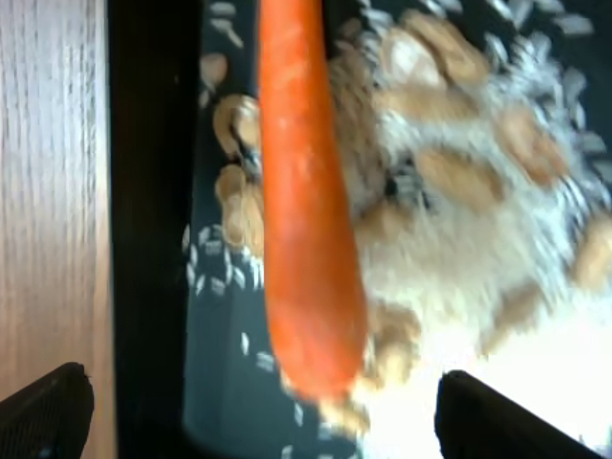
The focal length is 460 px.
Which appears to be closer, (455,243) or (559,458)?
(559,458)

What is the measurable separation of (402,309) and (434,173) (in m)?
0.047

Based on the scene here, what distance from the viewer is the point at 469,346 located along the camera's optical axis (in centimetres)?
16.1

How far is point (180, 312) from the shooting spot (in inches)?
6.95

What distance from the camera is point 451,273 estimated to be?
0.153m

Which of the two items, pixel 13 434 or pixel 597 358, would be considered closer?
pixel 13 434

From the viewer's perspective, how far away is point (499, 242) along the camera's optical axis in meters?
0.148

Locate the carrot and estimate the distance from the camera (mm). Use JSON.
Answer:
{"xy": [305, 197], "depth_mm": 127}

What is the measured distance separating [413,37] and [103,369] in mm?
184

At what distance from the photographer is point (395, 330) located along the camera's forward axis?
16.1 cm

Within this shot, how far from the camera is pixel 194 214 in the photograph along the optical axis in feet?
0.531

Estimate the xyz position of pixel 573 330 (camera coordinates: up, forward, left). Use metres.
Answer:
(-0.033, 0.156, -0.087)

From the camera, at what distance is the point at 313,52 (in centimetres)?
12.2

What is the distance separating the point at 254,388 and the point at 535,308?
10.8cm

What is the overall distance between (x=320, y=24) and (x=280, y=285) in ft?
0.239

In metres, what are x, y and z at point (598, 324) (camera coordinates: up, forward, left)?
(-0.031, 0.155, -0.094)

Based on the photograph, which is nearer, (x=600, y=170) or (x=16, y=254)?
(x=600, y=170)

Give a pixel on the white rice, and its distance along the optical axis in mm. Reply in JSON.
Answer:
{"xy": [475, 282], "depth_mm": 153}

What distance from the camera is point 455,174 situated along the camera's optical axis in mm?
143
